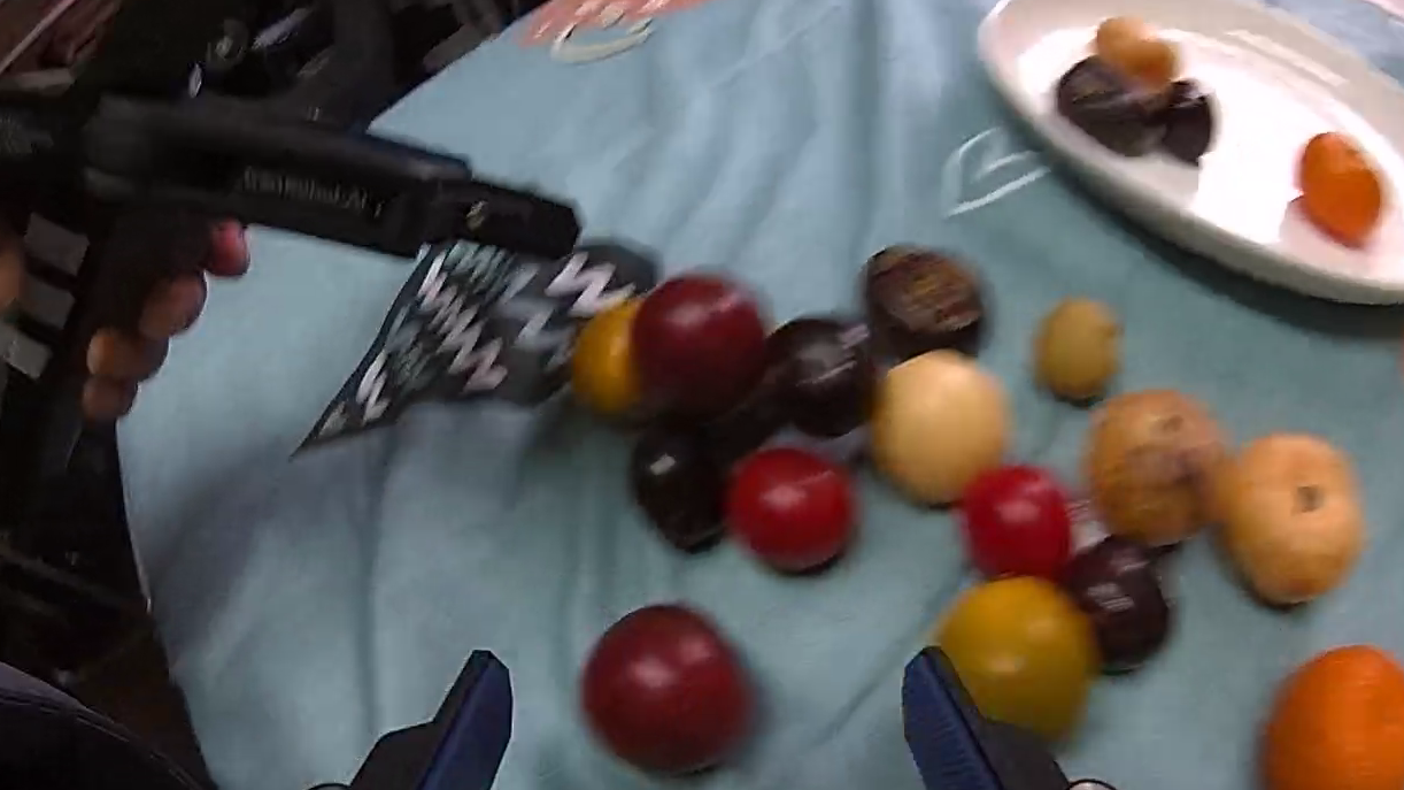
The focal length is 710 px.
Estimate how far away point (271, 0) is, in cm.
273.8
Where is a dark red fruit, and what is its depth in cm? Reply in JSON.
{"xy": [670, 685], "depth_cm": 14.6}
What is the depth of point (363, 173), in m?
0.119
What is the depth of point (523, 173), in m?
0.317
